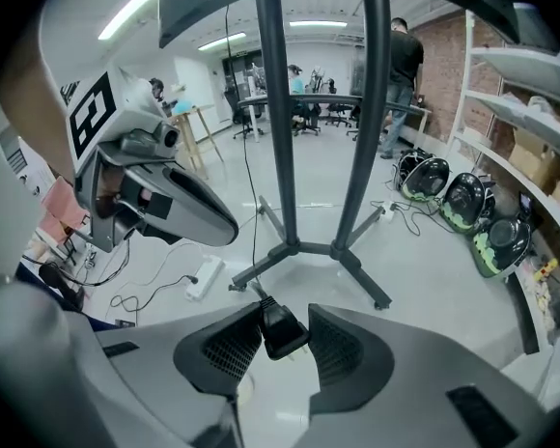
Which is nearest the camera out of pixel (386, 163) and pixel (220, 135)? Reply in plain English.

Pixel (386, 163).

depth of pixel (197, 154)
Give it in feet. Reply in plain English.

I'd say 5.1 feet.

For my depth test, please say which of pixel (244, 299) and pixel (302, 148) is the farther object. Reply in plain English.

Pixel (302, 148) is further away.

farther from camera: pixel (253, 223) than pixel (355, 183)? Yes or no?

Yes.

